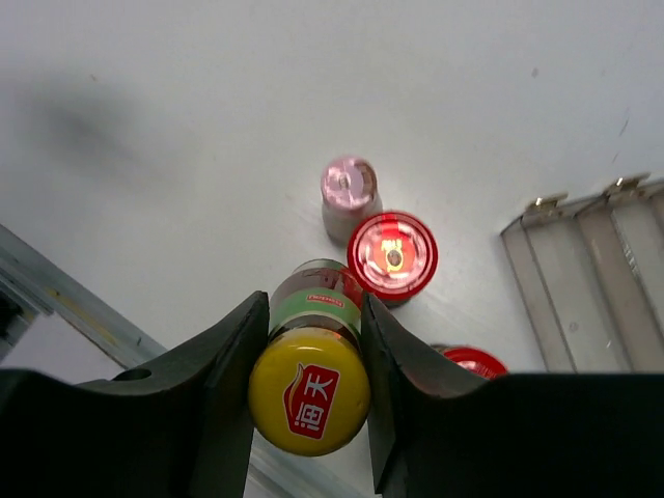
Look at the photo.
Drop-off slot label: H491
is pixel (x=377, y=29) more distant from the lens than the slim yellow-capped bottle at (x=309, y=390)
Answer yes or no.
Yes.

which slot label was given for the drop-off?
The drop-off slot label is H491.

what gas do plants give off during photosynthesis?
Oxygen.

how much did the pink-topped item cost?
Can't tell from a photo.

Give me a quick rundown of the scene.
Two black gripper fingers hold a yellow-capped container over a pale surface. A pink-topped item and a couple of red-topped ones stand nearby. There's a metal tray or rack with dividers on the right, and a metal rail runs along the lower left.

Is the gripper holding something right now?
Yes, it has a yellow-capped container between its fingers.

